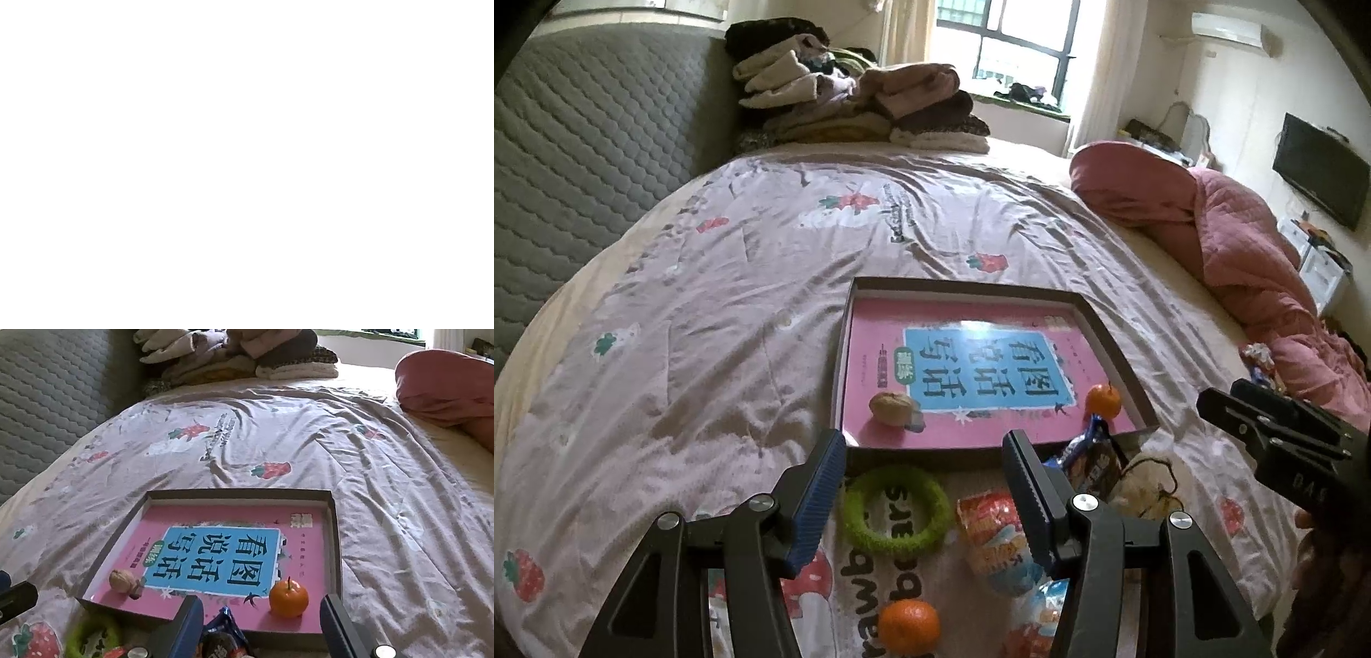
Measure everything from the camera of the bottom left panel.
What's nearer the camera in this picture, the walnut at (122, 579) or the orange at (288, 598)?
The orange
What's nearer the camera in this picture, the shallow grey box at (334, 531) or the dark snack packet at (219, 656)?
The dark snack packet
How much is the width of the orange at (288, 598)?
3.9 centimeters
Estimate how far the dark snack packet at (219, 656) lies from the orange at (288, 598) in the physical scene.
8.5 centimeters
